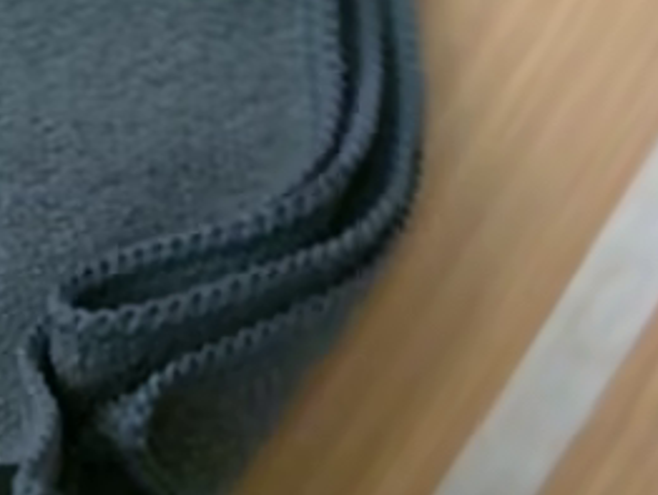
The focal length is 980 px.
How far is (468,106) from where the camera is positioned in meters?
0.157

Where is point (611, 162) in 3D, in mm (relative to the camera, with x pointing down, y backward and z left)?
(-13, -154, -41)

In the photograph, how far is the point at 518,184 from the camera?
154 mm

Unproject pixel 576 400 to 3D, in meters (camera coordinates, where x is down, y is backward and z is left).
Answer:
(0.022, -0.148, -0.035)

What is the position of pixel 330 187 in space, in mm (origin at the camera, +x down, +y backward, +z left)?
(-9, -139, 0)

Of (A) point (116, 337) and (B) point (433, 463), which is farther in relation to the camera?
(B) point (433, 463)

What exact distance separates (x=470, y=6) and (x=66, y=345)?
0.084 m

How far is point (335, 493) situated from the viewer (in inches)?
5.90

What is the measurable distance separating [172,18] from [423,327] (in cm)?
6.1

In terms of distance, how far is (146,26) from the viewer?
0.150 m

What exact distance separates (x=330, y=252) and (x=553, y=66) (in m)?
0.049

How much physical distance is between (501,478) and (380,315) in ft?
0.096

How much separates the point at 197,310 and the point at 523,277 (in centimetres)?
5.2

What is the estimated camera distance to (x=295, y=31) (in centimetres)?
14.8

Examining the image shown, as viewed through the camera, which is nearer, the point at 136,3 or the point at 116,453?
the point at 116,453

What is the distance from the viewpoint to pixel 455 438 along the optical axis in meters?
0.149

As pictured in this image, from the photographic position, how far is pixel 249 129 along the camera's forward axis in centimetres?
14.5

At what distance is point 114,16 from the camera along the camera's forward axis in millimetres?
150

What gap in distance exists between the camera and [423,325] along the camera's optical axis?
0.152 m

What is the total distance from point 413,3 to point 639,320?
0.059 metres
